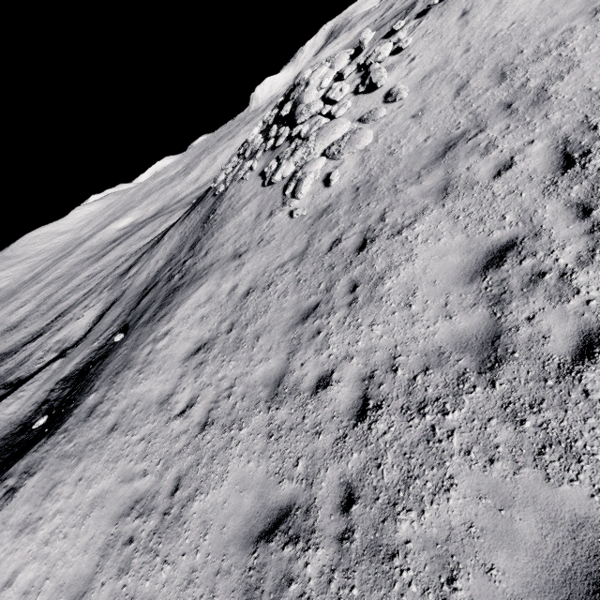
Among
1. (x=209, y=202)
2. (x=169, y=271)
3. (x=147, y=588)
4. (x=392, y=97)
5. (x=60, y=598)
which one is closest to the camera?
(x=147, y=588)

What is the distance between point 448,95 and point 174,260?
1541 centimetres

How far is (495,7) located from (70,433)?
20.2m

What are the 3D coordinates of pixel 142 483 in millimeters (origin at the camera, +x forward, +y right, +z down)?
(7164, -3772, 4377)

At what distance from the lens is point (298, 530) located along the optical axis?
179 inches

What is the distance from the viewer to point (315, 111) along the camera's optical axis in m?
14.1

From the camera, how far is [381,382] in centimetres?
523

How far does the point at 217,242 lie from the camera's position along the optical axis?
1441 cm

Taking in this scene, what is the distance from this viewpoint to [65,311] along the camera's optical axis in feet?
128

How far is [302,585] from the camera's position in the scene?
4.10 m

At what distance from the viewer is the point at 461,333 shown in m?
4.93

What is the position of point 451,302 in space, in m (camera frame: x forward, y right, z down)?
(5.35, 2.70, 0.04)

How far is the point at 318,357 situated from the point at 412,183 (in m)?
5.25

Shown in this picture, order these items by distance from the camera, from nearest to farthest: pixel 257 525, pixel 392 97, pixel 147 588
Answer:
pixel 257 525 → pixel 147 588 → pixel 392 97

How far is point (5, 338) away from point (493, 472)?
101138 millimetres

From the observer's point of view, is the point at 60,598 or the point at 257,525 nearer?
the point at 257,525

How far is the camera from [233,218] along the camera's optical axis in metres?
14.8

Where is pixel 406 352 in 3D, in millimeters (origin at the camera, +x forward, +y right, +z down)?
(5293, 1877, 935)

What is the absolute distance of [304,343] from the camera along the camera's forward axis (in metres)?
6.90

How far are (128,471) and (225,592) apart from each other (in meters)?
4.43

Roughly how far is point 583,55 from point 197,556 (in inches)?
516

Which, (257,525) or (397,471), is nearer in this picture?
(397,471)

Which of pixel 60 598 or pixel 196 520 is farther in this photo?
pixel 60 598
